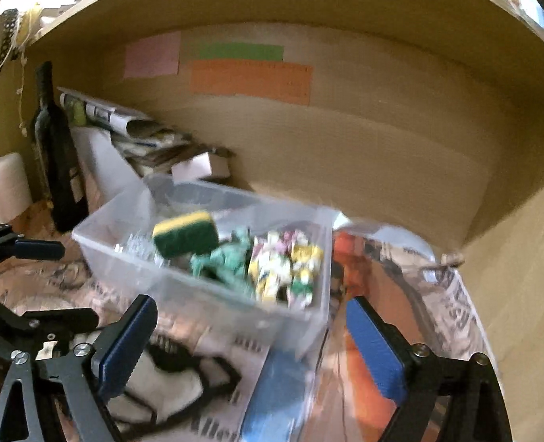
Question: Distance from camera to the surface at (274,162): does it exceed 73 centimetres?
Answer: nope

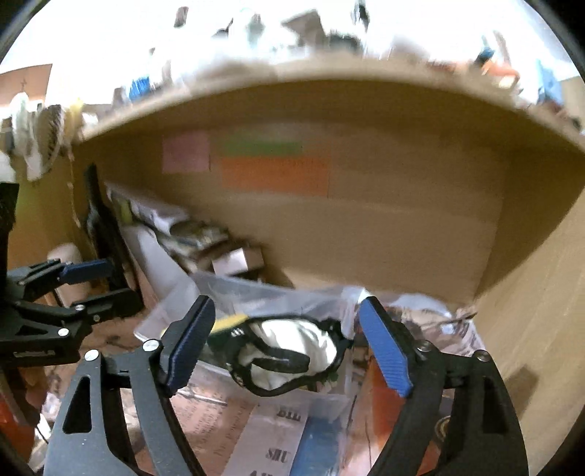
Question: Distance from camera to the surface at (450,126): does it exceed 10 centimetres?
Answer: yep

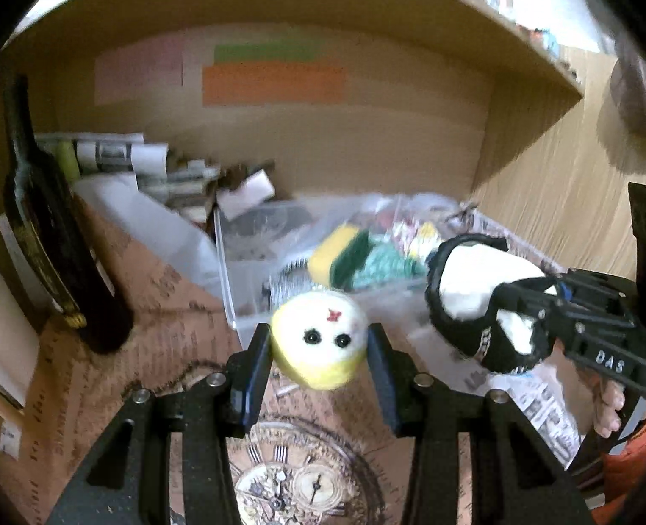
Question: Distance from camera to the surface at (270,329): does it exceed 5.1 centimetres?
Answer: yep

